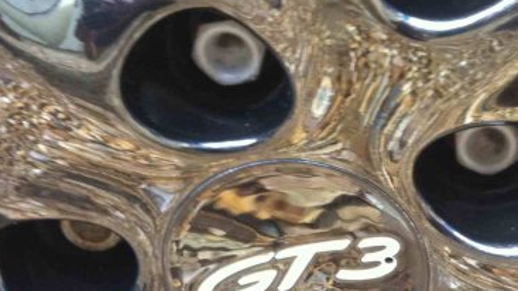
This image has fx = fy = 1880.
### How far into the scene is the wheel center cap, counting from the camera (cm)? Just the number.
54.8

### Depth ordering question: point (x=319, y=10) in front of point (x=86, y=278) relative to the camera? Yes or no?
yes

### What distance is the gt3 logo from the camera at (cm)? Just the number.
54.8

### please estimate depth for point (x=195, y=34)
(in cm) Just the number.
54.8

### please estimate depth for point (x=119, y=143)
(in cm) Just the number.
53.2

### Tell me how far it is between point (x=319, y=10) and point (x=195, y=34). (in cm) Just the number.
5.5

